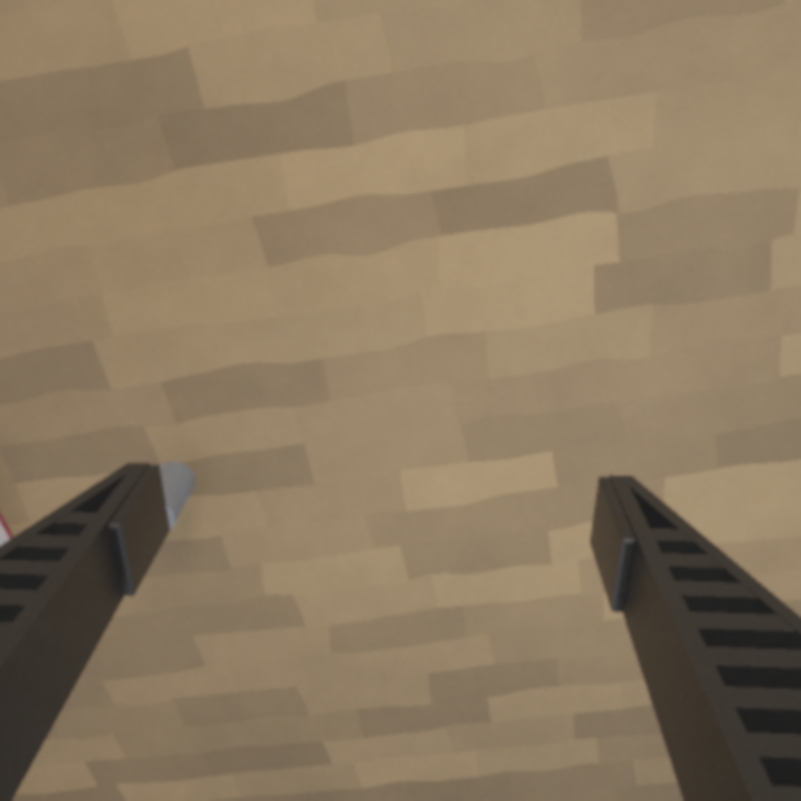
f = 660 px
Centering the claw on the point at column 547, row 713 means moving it 3 inches right and 10 inches down.
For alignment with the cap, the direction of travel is left.
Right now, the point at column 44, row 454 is 9 inches from the gripper tips.
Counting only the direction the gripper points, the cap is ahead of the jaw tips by 5 inches.
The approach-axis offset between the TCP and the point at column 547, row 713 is 6 inches.
